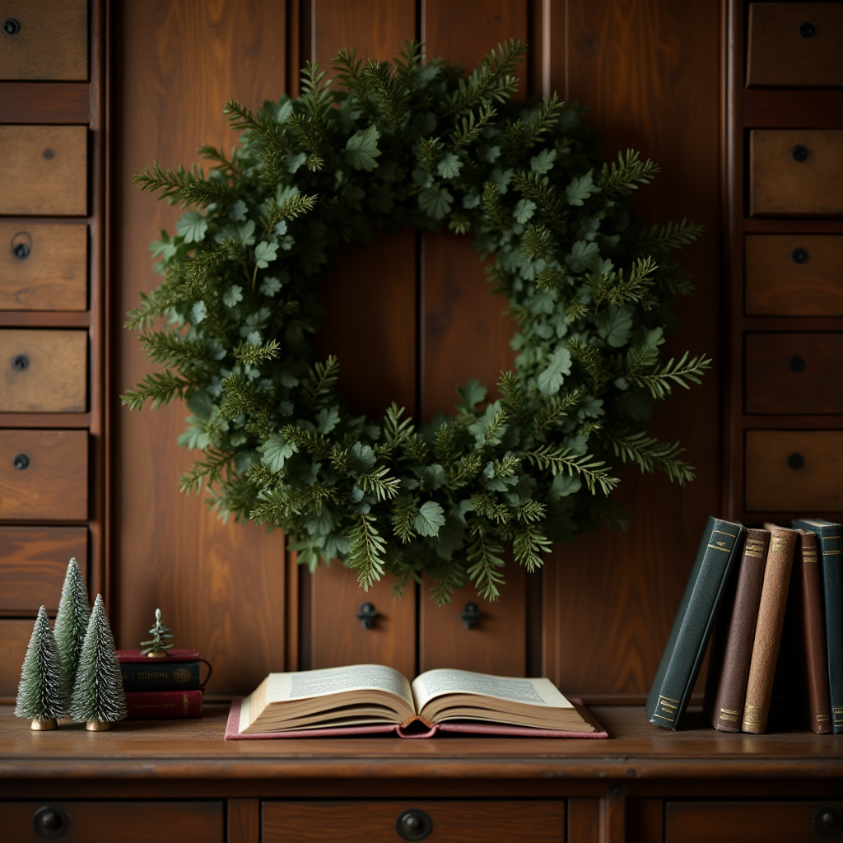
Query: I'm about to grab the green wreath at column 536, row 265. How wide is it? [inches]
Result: About 19.3 in.
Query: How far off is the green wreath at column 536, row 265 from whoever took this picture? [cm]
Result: 110.7 cm or so.
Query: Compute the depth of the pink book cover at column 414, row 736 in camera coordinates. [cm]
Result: Maybe 102.4 cm.
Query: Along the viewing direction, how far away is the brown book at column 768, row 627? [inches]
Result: Roughly 41.1 in.
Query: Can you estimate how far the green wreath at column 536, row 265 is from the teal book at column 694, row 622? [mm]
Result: 346 mm or so.
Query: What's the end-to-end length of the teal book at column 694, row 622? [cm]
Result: My estimate is 18.6 cm.
